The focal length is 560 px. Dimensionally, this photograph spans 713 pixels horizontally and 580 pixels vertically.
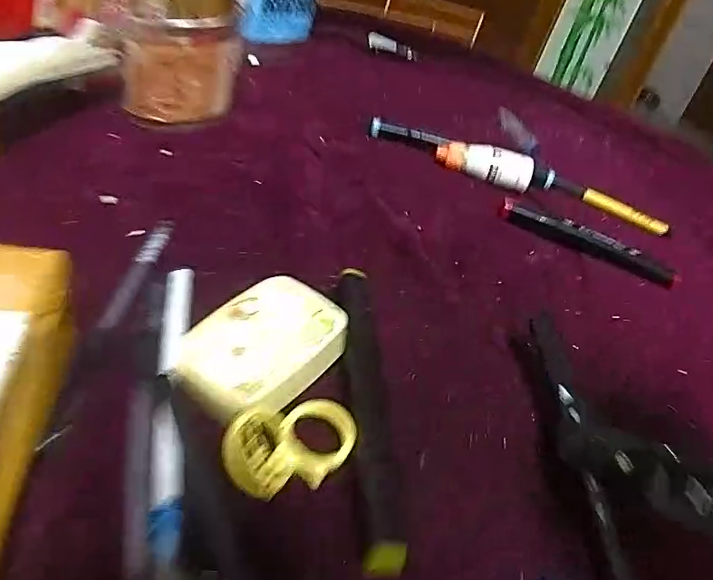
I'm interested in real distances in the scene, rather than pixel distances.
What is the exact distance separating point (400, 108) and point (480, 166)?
11.8cm

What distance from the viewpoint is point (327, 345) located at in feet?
0.710

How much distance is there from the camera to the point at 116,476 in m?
0.179

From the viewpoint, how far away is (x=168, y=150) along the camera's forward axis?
349 millimetres

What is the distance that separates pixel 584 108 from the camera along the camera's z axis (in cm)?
64.5

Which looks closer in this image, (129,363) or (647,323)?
(129,363)

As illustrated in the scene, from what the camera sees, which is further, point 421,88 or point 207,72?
point 421,88

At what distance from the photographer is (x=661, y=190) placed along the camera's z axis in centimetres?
52.9

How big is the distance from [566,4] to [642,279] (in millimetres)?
1077

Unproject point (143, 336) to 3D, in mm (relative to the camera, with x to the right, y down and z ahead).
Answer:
(-92, 17, 230)

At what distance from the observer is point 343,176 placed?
1.195ft

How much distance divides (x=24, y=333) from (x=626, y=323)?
0.324 meters

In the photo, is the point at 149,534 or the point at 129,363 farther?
the point at 129,363

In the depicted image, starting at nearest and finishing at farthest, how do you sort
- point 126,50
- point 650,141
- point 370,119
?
point 126,50 → point 370,119 → point 650,141

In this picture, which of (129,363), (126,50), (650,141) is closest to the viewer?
(129,363)

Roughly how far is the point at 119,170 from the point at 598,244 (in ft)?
1.050

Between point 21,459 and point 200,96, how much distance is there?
28.0 centimetres

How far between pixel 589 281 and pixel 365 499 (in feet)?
0.773

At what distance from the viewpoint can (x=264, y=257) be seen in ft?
0.936

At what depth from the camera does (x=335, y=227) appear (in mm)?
318

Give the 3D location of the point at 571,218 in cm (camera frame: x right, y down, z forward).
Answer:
(16.2, -6.1, 40.6)

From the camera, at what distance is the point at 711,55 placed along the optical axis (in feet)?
11.394

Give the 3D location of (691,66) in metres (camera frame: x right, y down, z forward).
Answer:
(2.517, -1.944, 3.586)
